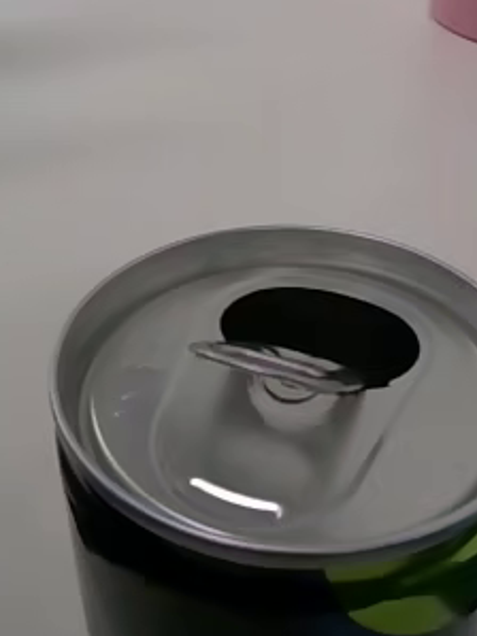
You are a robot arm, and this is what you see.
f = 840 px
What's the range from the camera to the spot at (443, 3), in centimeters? Looks like 48.6 centimeters.
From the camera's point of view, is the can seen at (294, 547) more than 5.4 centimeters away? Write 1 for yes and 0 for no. 1
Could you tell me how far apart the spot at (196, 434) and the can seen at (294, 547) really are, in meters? Roughly 0.017 meters.
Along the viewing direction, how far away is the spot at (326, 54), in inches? Looks like 17.9 inches.
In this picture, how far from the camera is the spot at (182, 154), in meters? That's 0.354 meters.
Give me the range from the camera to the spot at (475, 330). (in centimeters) That's 9.4 centimeters.
